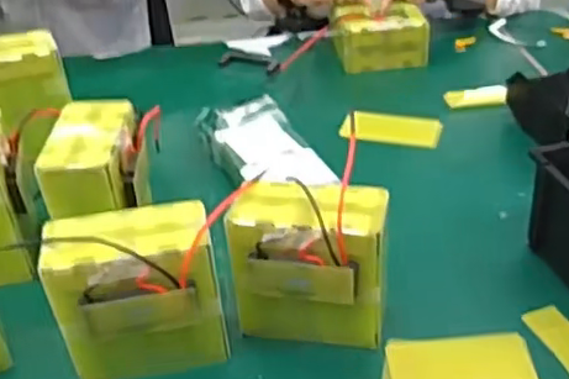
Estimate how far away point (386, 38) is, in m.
1.154
